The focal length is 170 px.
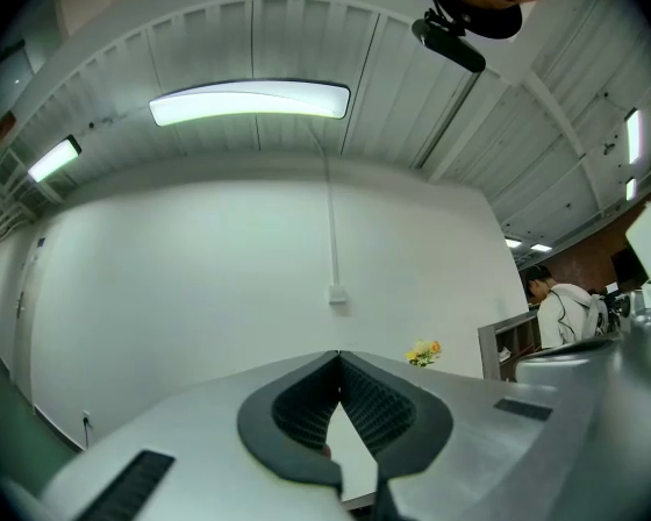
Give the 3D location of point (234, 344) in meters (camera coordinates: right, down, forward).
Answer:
(-0.453, 0.409, 0.767)

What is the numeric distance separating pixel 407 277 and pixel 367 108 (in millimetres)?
1320

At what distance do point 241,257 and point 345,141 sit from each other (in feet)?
4.22

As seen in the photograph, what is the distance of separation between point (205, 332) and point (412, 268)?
1261mm

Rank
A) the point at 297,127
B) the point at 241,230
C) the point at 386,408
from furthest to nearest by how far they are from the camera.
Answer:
the point at 297,127
the point at 241,230
the point at 386,408

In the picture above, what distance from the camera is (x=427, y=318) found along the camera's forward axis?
94.1 centimetres

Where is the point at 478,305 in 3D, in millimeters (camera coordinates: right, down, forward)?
(1150, 336, 1028)

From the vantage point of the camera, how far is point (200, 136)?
114.1cm

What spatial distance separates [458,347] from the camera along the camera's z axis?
0.88 meters

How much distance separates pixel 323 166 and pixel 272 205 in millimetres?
574

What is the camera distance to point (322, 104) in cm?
79.3

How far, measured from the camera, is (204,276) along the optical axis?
34.74 inches

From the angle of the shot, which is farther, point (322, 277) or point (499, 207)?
point (499, 207)

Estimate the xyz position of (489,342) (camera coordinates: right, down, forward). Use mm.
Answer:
(1210, 608, 909)

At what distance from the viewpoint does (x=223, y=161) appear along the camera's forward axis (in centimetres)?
126.9

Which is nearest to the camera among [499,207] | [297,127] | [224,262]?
[224,262]

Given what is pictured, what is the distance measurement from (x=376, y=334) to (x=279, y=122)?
164.6cm

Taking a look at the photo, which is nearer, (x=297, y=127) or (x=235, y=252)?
(x=235, y=252)

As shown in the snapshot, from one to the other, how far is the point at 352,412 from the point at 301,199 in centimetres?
122.5

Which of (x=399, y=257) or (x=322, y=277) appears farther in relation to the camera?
(x=399, y=257)

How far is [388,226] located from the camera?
3.893ft

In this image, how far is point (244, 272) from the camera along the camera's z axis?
3.025ft

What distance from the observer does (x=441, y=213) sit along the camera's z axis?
1352 mm
